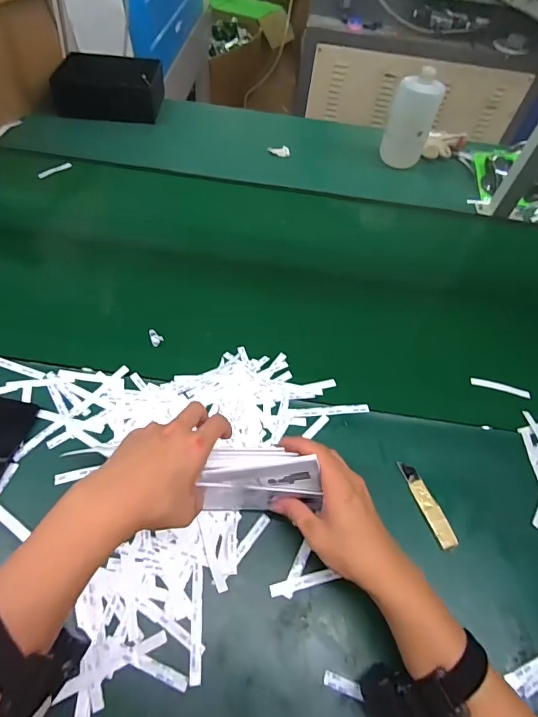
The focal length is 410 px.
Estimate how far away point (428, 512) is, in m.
0.498
